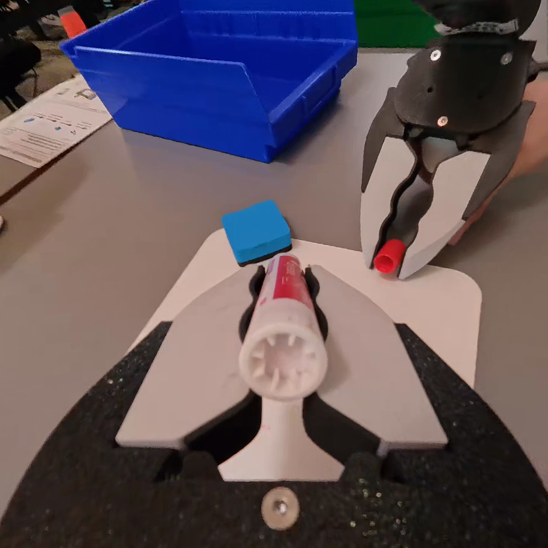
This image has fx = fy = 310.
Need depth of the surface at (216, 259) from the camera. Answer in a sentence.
It's 0.280 metres away.
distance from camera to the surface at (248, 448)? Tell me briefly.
0.179 metres.
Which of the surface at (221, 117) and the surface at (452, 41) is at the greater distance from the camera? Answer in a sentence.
The surface at (221, 117) is further away.
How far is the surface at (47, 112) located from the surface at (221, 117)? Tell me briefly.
~0.399 metres
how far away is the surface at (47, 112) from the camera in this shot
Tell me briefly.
Maybe 0.553 metres.
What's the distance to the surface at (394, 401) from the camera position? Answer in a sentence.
It's about 0.068 metres away.
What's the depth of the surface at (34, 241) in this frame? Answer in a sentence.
It's about 0.342 metres away.
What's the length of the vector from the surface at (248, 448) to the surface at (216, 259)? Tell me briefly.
Around 0.158 metres, point to point.
